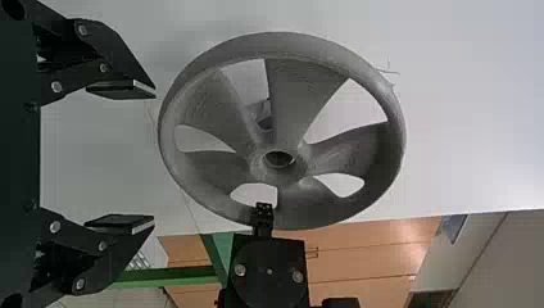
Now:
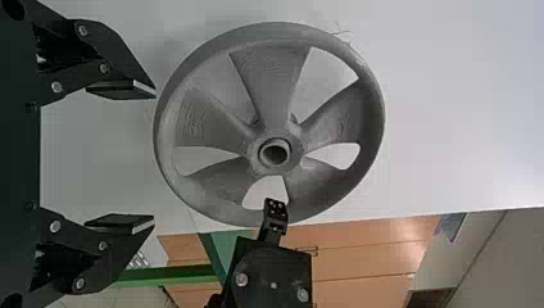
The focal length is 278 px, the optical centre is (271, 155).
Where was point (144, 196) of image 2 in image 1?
[145, 197]
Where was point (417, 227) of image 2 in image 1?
[418, 228]
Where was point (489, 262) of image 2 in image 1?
[490, 264]
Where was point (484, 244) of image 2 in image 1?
[485, 245]
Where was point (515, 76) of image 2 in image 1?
[516, 77]
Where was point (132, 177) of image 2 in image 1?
[133, 178]
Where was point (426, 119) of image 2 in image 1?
[428, 120]
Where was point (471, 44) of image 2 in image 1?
[473, 44]
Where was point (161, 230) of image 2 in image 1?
[161, 230]
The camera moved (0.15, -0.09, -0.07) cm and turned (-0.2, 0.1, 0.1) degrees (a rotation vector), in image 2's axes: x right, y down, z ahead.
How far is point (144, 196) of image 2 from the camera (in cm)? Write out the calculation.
Same point in image 1: (145, 197)
Lens distortion: small
Corrected for the turn = (145, 197) rotated by (0.2, -0.1, -0.1) degrees = (145, 196)
Shift in x = 145 - 144 = 1 px, too small to triangulate
Depth by eye ≈ 53.2 cm
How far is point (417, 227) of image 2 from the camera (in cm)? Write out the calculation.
Same point in image 1: (418, 228)
Lens distortion: small
Corrected for the turn = (418, 228) rotated by (0.2, -0.1, -0.1) degrees = (417, 227)
Shift in x = 417 - 417 = 0 px, too small to triangulate
Depth by eye ≈ 141.4 cm
